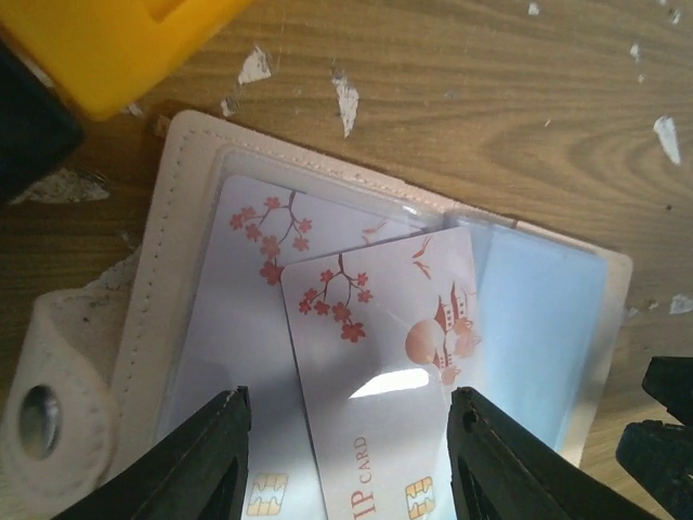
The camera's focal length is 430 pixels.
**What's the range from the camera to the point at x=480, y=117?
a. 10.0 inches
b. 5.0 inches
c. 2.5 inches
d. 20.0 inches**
b

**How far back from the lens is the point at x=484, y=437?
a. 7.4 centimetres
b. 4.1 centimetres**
a

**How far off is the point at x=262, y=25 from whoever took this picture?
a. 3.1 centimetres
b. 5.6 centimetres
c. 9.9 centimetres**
c

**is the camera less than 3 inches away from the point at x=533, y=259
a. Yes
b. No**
b

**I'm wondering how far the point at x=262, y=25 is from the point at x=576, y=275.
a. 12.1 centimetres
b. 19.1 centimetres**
a

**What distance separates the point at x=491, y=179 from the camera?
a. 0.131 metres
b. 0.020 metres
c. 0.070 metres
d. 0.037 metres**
a

